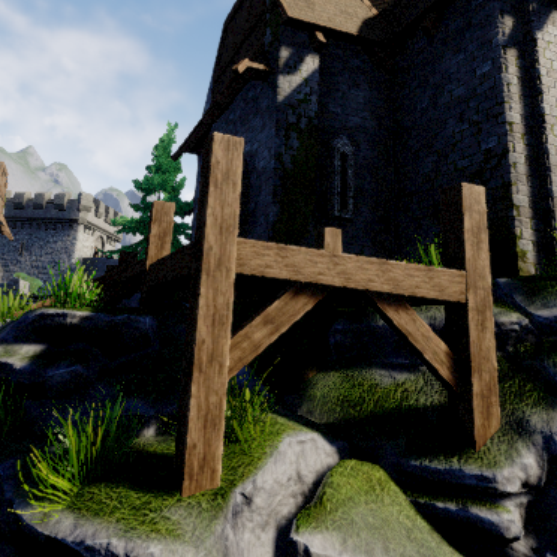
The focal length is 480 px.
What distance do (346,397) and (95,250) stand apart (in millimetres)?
52478

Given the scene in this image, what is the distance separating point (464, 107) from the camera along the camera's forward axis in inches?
375

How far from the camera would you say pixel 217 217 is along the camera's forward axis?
451cm

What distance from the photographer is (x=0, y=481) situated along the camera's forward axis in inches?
186

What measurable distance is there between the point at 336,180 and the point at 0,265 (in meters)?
49.6

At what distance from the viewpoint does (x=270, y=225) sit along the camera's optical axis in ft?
31.9

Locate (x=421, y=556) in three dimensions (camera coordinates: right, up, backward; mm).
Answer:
(1161, -2326, -4862)

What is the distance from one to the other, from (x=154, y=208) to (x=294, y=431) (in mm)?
3833

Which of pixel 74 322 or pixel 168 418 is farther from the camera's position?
pixel 74 322

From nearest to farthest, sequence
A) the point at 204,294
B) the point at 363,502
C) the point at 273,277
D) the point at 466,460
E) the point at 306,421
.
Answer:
1. the point at 204,294
2. the point at 273,277
3. the point at 363,502
4. the point at 466,460
5. the point at 306,421

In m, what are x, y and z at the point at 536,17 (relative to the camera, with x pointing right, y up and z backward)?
(4.67, 4.84, -9.01)

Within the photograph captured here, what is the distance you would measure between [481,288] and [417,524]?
2455 mm

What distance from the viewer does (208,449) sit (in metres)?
4.33

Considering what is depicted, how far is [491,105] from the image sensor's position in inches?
353

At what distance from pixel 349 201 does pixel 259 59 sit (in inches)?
151

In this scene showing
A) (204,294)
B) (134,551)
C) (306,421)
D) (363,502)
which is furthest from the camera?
(306,421)

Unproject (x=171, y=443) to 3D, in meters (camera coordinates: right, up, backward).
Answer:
(-1.09, -1.59, -4.94)

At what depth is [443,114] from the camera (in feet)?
32.8

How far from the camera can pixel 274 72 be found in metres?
10.2

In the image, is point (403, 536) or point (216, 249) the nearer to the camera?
point (216, 249)

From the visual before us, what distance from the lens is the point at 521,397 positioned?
586 centimetres

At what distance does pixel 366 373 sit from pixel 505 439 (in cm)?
172
